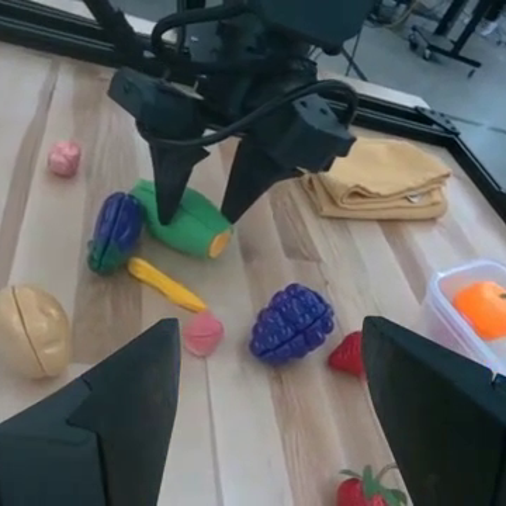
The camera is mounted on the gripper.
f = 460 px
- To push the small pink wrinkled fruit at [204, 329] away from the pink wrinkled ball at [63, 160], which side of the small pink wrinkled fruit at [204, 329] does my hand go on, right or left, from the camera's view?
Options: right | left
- left
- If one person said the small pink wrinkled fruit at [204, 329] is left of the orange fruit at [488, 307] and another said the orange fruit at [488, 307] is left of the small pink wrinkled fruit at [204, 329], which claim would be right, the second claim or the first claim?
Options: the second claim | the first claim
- the first claim
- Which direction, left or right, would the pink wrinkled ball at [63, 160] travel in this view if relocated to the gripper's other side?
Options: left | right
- right
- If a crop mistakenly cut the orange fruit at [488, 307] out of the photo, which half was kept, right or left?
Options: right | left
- left
